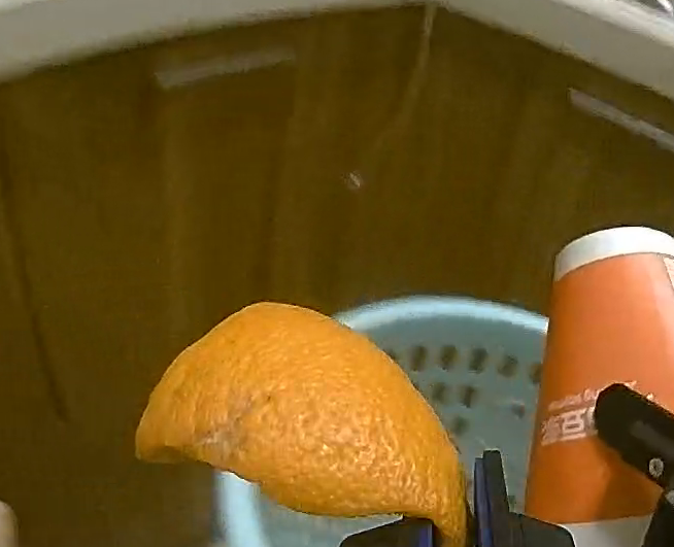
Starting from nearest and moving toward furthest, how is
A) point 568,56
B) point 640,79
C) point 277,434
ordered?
point 277,434 < point 640,79 < point 568,56

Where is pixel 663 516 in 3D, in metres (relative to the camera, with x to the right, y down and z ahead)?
(0.062, 0.047, 0.105)

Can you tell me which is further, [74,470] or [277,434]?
[74,470]

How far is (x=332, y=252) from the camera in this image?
30.44 inches

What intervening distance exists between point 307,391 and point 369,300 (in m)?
0.749

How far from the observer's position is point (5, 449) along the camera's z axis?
1.671ft

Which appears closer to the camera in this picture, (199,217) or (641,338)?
(641,338)

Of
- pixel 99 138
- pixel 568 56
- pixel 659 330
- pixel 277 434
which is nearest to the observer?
pixel 277 434

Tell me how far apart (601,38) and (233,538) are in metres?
0.499

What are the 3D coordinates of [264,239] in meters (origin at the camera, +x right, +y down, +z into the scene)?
(-0.077, -0.036, 0.667)

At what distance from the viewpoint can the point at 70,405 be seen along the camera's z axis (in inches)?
21.92

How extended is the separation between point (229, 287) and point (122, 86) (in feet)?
0.894

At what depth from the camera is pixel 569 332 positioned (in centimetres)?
19.9

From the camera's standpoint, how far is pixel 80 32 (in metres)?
0.385

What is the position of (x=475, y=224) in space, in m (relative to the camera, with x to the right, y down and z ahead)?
(0.155, -0.057, 0.703)

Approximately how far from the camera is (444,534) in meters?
0.100

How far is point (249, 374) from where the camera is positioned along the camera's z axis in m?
0.108

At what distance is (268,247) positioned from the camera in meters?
0.681

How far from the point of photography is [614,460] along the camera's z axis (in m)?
0.165

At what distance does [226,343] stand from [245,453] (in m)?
0.024

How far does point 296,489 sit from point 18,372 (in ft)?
1.569

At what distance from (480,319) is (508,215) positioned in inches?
12.04

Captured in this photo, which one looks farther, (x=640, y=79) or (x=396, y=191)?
(x=396, y=191)
